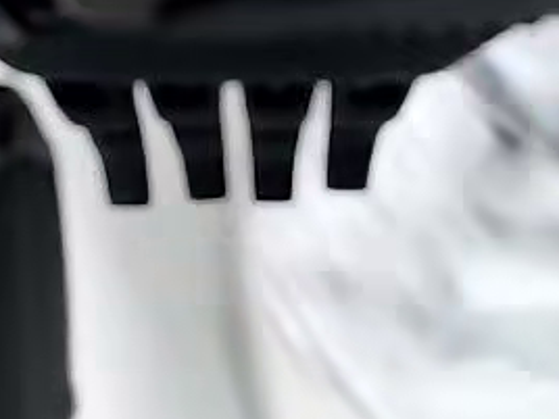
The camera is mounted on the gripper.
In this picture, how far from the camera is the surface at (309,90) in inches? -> 4.5 inches
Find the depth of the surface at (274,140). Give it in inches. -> 5.0 inches
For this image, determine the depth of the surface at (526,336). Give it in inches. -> 13.5 inches
